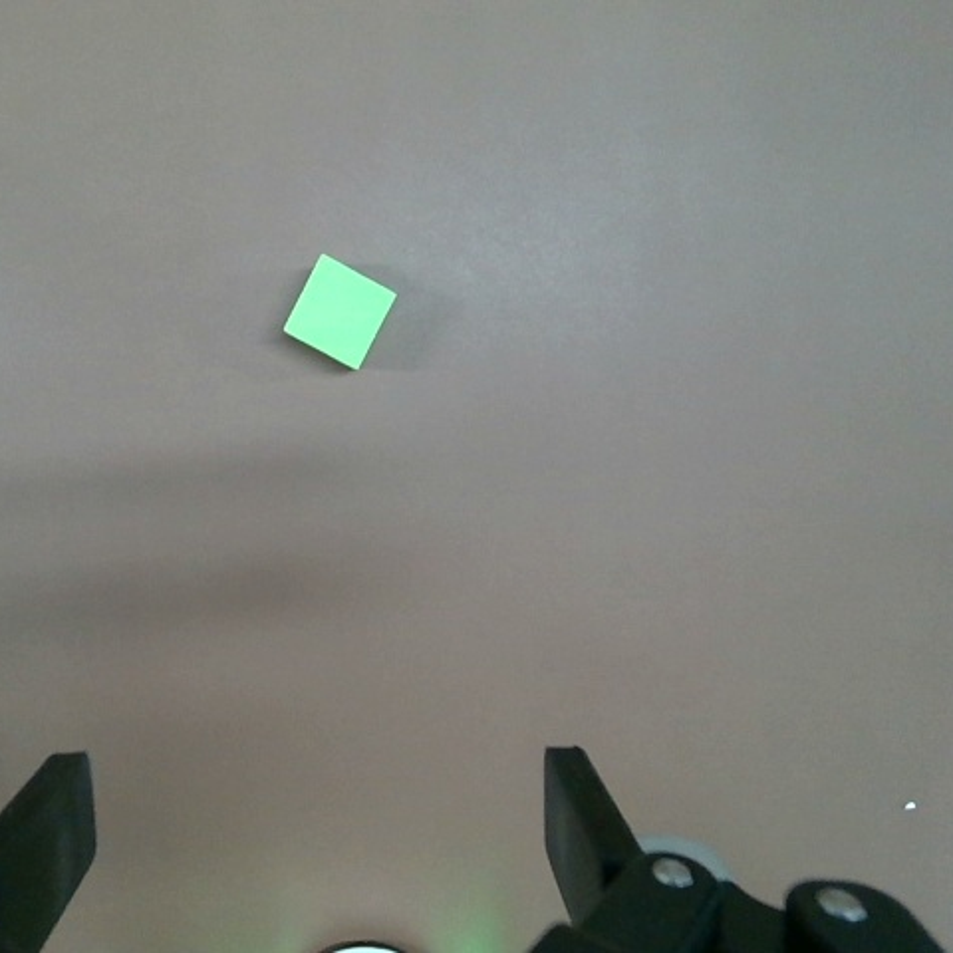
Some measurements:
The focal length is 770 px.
> Work out how far the gripper fingertips are from the green cube at (x=342, y=306). No need to be exact.
17 inches.
